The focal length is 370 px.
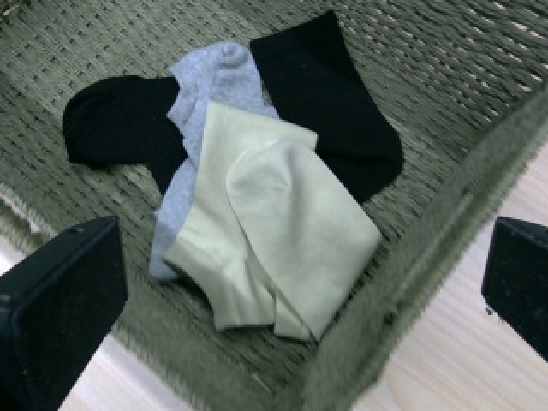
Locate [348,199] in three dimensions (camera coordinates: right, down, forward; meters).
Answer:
(0.050, -0.004, 0.251)

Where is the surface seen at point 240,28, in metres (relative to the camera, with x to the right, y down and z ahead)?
(-0.028, -0.149, 0.312)

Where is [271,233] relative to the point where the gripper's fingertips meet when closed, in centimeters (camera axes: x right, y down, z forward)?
(-1.0, 1.2, 13.6)

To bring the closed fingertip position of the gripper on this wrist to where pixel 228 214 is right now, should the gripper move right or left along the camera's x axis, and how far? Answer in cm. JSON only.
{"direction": "left", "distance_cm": 3.8}

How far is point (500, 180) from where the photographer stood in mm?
162

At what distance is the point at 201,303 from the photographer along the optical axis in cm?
26.0

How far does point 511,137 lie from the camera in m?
0.198

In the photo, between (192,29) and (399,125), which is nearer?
(399,125)

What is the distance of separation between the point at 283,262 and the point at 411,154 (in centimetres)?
13.0

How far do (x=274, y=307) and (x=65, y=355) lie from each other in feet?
0.620

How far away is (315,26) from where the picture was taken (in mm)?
296

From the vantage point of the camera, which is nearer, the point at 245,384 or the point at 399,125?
the point at 245,384

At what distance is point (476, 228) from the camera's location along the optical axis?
0.156 meters

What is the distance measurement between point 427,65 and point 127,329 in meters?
0.261

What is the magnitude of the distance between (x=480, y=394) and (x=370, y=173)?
167 mm

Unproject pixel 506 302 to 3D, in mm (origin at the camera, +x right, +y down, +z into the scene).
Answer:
(54, 23, 87)

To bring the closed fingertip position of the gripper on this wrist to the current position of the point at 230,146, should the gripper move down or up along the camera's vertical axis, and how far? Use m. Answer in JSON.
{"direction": "up", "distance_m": 0.046}

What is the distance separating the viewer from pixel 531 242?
7.8 cm

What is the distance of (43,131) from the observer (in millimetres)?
293

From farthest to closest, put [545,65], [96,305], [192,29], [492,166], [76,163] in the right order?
[192,29]
[76,163]
[545,65]
[492,166]
[96,305]

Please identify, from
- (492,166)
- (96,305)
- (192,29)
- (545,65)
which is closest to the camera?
(96,305)

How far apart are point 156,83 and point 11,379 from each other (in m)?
0.266

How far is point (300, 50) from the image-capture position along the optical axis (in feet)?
0.973

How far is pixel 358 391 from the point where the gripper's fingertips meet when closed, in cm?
7.9

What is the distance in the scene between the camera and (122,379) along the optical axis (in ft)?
0.839

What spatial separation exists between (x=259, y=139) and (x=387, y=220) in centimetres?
11.0
